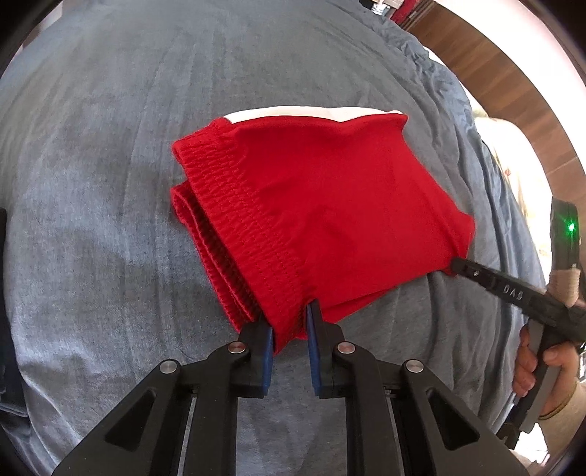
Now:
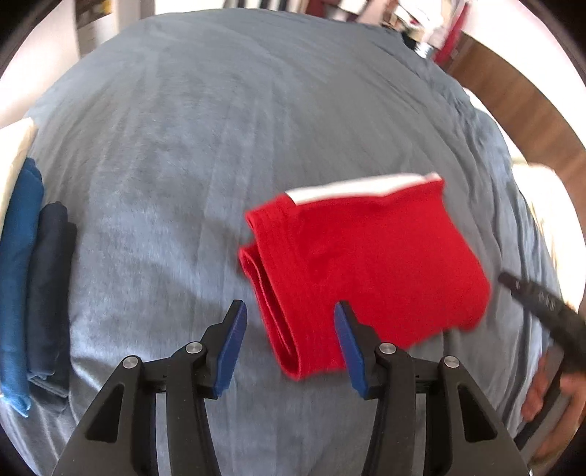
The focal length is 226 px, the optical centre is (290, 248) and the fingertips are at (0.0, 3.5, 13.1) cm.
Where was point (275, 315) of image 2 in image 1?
[221, 264]
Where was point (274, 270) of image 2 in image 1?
[214, 206]
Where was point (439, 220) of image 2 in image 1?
[404, 157]
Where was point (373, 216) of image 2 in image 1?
[330, 146]
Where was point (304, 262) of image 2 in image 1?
[252, 195]
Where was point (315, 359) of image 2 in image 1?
[283, 319]
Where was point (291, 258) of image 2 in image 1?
[235, 191]
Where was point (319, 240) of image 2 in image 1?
[268, 168]
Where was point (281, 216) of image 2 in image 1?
[217, 141]
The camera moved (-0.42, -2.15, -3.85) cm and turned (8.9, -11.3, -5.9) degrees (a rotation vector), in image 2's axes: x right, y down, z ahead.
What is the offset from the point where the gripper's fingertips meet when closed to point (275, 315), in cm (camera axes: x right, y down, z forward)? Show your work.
Match in image 1: (221, 264)
Lens distortion: small
Corrected for the turn = (221, 264) rotated by (-8.9, 11.3, 5.9) degrees = (264, 294)
Parallax in y = 294 - 315 = -21 px
Pixels from centre = 294 - 248 = 46 px
Depth = (focal length × move down - pixels from centre × move ahead) / parallax = (226 × (-2.15) - 46 × (-3.85)) / (-21) = (-485.9 - (-177.1)) / (-21) = -308.8 / (-21) = 14.7 cm
Right of the camera = (x - centre x) × depth / focal length = (275 - 290) × 14.7 / 226 = -1.0 cm
Down from the camera = (y - centre y) × depth / focal length = (315 - 248) × 14.7 / 226 = 4.4 cm
From the fingertips = (right, down, depth) - fingertips = (-1.0, 4.4, 14.7) - (0.0, 3.5, 13.1) = (-1.0, 0.9, 1.6) cm
Between the fingers? maybe
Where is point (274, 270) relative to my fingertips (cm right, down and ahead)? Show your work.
Match in image 1: (214, 206)
Lens distortion: small
Corrected for the turn = (214, 206) rotated by (-8.9, 11.3, 5.9) degrees = (265, 238)
Parallax in y = 238 - 270 = -32 px
Pixels from centre = 238 - 248 = -10 px
Depth = (focal length × move down - pixels from centre × move ahead) / parallax = (226 × (-2.15) - (-10) × (-3.85)) / (-32) = (-485.9 - 38.5) / (-32) = -524.4 / (-32) = 16.4 cm
Right of the camera = (x - centre x) × depth / focal length = (274 - 290) × 16.4 / 226 = -1.2 cm
Down from the camera = (y - centre y) × depth / focal length = (270 - 248) × 16.4 / 226 = 1.6 cm
From the fingertips = (right, down, depth) - fingertips = (-1.2, 1.6, 16.4) - (0.0, 3.5, 13.1) = (-1.2, -1.9, 3.3) cm
Between the fingers? no
